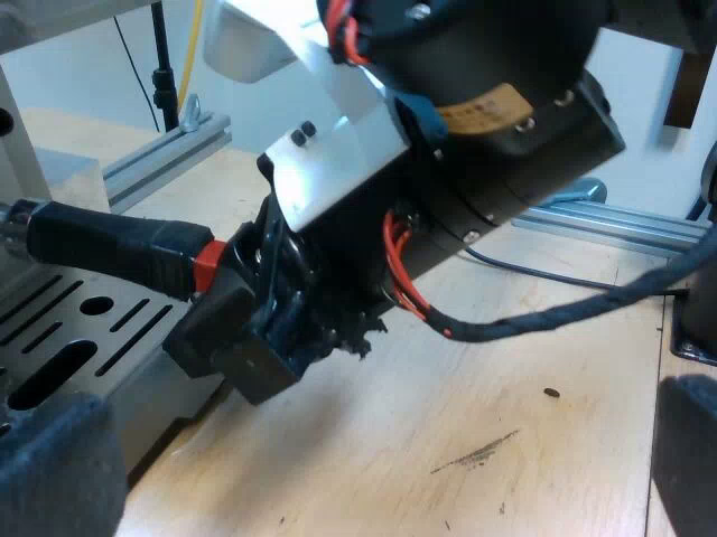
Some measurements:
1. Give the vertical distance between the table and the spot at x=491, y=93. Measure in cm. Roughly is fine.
24
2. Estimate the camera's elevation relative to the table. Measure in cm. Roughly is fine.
30
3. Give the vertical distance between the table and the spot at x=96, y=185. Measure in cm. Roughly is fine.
6
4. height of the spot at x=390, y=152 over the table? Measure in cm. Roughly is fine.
21
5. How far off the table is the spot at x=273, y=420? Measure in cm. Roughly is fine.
0
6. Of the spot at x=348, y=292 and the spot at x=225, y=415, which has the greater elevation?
spot at x=348, y=292
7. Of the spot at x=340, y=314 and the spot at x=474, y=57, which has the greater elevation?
spot at x=474, y=57
